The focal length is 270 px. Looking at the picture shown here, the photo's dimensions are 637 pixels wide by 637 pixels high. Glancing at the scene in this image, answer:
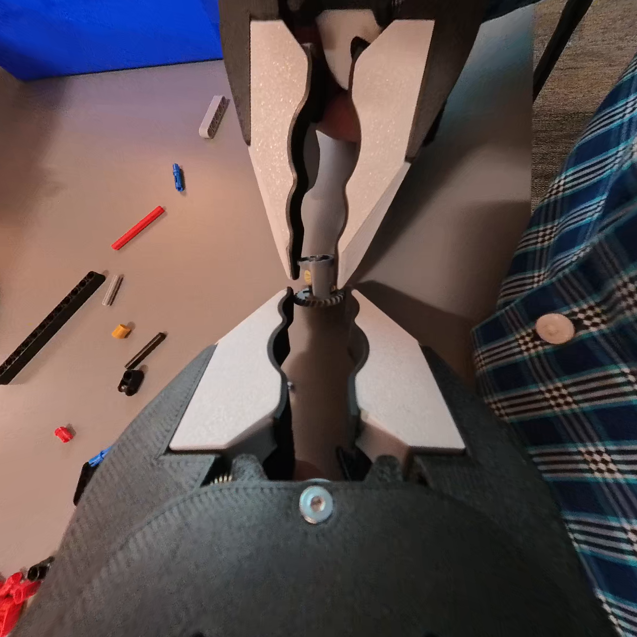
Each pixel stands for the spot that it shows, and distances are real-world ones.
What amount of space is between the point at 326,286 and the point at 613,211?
10.0 centimetres

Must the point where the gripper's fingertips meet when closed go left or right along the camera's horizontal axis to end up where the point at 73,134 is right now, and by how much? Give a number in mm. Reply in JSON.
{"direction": "left", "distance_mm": 233}

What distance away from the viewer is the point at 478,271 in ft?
0.482

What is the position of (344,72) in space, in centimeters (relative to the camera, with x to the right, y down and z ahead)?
(1.2, -11.1, 12.1)

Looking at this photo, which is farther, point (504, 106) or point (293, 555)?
point (504, 106)

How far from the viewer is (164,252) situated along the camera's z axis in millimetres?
195

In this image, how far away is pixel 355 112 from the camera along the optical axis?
0.104m

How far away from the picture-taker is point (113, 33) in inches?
9.05

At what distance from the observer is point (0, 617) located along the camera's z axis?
142 millimetres

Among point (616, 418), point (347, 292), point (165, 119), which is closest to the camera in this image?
point (616, 418)

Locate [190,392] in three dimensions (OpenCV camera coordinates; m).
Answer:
(-0.036, 0.021, 0.076)

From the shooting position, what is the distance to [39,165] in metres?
0.252

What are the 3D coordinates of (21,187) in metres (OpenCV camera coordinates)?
(-0.276, -0.122, 0.249)

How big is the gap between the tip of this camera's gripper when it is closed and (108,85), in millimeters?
317

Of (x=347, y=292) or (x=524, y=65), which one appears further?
(x=524, y=65)

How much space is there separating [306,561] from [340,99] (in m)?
0.178

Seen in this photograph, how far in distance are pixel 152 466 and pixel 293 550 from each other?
36mm

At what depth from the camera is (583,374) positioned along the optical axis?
8.3cm

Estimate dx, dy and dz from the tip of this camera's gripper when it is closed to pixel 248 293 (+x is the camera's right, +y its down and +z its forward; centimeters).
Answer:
(-4.5, 0.0, 2.1)

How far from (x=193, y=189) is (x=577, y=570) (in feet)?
0.837

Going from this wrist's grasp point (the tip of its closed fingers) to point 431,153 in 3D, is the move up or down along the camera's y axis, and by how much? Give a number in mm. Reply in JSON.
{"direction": "up", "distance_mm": 91}

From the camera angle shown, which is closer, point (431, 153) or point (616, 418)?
point (616, 418)

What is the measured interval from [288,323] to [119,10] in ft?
0.980

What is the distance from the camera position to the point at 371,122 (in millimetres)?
103

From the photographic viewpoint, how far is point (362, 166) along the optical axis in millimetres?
109

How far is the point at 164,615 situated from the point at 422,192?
19.6 cm

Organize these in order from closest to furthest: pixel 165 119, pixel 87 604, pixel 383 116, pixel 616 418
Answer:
1. pixel 87 604
2. pixel 616 418
3. pixel 383 116
4. pixel 165 119
